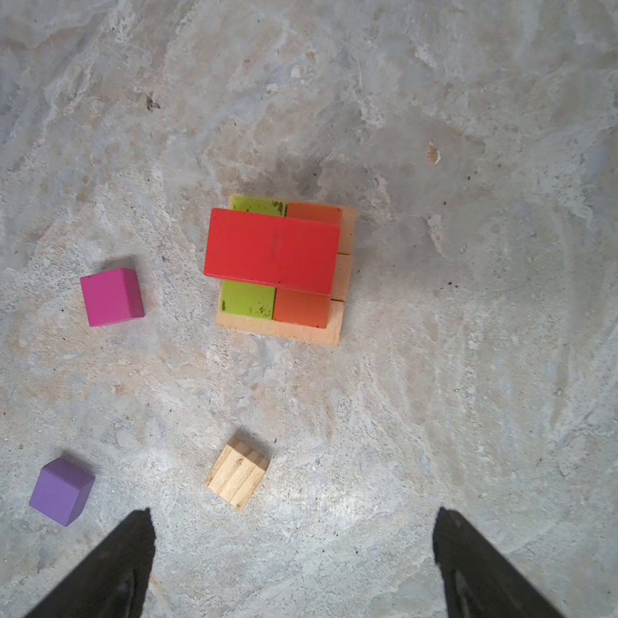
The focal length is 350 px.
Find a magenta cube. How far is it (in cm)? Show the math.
Location: (112, 294)
Edge pixels: (85, 303), (139, 290)
Apparent size = √((139 - 85)² + (303 - 290)²) = 56 px
Real size ≈ 3.4 cm
Depth = focal length · real size / apparent size = 350 · 3.4 / 56 = 21.2 cm
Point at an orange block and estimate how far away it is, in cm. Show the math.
Location: (301, 307)
Edge pixels: (275, 304), (328, 312)
Apparent size = √((328 - 275)² + (312 - 304)²) = 54 px
Real size ≈ 2.9 cm
Depth = focal length · real size / apparent size = 350 · 2.9 / 54 = 18.8 cm
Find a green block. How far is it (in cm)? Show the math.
Location: (245, 299)
Edge pixels: (221, 295), (273, 303)
Apparent size = √((273 - 221)² + (303 - 295)²) = 53 px
Real size ≈ 2.9 cm
Depth = focal length · real size / apparent size = 350 · 2.9 / 53 = 19.2 cm
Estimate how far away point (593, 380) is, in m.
0.200
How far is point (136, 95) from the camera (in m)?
0.220
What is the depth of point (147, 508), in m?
0.240
